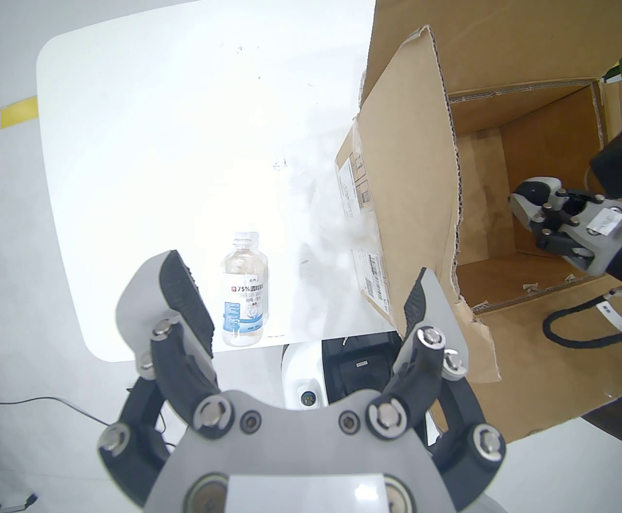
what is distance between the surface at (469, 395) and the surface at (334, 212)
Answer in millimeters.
346 mm
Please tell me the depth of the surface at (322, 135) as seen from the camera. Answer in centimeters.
Around 37.8 cm.
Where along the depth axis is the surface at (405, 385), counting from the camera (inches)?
Estimated at 2.8 in.
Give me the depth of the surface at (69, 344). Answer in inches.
40.1 in from the camera.
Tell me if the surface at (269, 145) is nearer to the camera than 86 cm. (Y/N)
Y.
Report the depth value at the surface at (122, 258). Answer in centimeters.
I'd say 39.0 cm.
